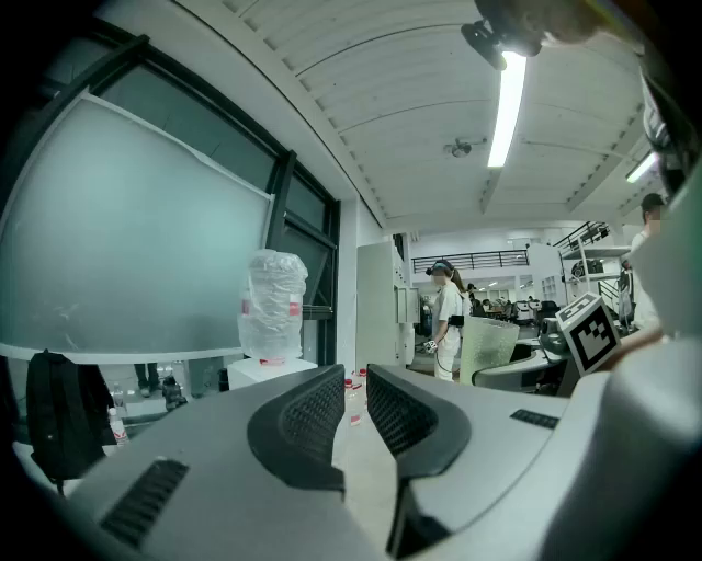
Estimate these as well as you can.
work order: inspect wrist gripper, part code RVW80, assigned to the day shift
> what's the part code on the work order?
the part code is RVW80.
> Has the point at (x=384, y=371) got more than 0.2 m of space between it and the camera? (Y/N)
N
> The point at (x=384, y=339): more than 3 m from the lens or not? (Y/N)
N
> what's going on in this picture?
a wide fisheye view past a gripper's dark jaws shows a bright indoor workspace with a few people, a plastic-wrapped water jug by the windows and a backpack on the left.
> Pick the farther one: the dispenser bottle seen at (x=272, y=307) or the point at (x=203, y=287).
the point at (x=203, y=287)
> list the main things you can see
gripper jaws, wrapped water jug, black backpack, windows, white board or panel, people, ceiling lights, black and white marker, small bottles
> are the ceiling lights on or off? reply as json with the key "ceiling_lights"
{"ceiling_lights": "on"}
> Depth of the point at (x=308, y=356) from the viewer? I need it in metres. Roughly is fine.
1.8 m
